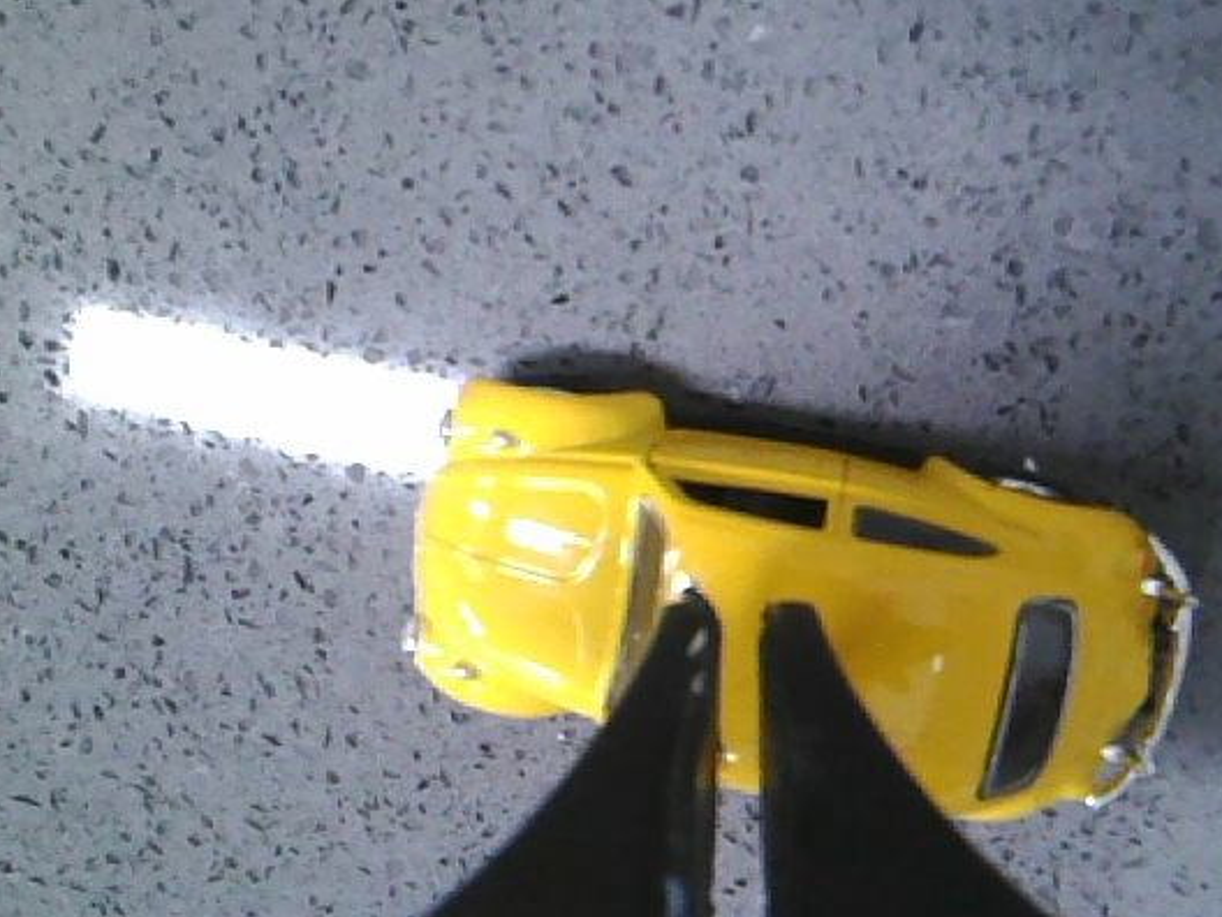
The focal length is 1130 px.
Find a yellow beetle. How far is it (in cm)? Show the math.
Location: (1007, 624)
Edges: (416, 529), (1173, 697)
Size in the image = √((1173 − 416)² + (697 − 529)²) = 775 px
True size ≈ 10.4 cm
Depth = focal length × true size ÷ size in the image = 1130 × 10.4 ÷ 775 = 15.2 cm
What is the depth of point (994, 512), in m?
0.145
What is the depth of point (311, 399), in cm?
17.6
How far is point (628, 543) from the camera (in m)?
0.141
